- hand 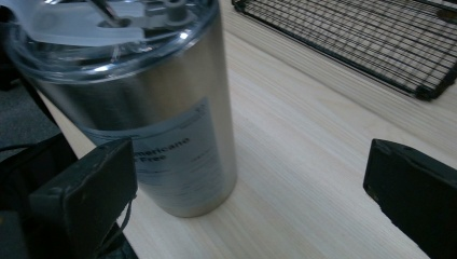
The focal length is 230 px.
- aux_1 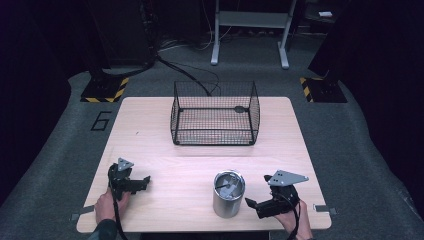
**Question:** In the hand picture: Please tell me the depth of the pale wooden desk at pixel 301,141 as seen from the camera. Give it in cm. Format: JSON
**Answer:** {"estimate_cm": 24.5}

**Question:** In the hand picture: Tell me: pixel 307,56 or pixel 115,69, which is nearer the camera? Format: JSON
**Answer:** {"estimate": "pixel 115,69"}

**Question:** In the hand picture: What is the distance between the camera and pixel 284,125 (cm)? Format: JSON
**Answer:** {"estimate_cm": 25.7}

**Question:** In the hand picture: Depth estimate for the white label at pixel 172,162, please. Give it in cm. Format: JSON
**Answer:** {"estimate_cm": 13.2}

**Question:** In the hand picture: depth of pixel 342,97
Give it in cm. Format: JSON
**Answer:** {"estimate_cm": 27.4}

